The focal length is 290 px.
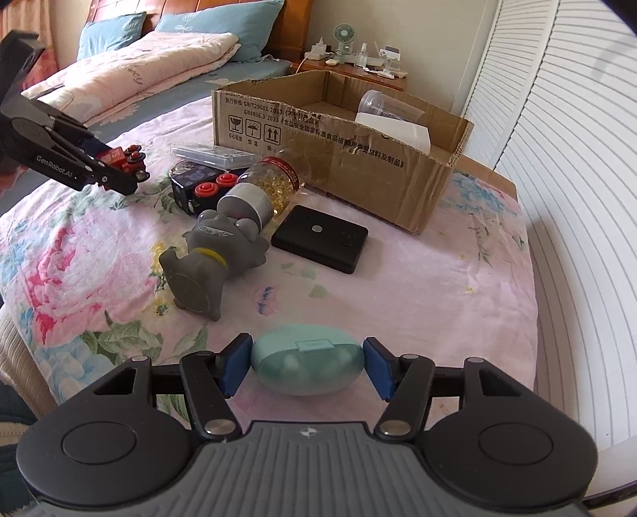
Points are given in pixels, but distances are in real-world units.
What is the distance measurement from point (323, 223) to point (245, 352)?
0.483 ft

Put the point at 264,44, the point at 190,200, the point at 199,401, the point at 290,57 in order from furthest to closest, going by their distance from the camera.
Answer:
the point at 290,57 → the point at 264,44 → the point at 190,200 → the point at 199,401

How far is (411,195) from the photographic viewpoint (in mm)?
227

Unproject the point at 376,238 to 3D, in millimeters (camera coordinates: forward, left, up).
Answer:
(248, -58, 29)

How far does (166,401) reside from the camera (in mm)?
140

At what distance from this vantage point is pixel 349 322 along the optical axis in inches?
7.57

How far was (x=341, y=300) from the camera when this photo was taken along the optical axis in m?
0.203

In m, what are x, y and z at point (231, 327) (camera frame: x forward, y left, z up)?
(0.179, 0.048, -0.034)

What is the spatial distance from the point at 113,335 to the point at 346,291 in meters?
0.163

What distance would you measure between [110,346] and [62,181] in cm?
12.3

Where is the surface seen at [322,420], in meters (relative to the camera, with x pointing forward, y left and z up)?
(0.148, -0.008, -0.080)

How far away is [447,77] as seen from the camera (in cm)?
112.6

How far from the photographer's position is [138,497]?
33 millimetres

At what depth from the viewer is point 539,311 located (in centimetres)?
36.7

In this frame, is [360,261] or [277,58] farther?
[277,58]

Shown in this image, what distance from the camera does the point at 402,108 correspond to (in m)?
0.356

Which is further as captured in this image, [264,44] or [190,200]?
[264,44]

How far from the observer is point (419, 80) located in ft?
3.915

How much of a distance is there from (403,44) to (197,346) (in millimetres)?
1568

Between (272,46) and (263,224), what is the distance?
53.26 inches

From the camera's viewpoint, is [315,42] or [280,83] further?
[315,42]

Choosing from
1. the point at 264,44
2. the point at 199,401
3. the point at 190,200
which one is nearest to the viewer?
the point at 199,401
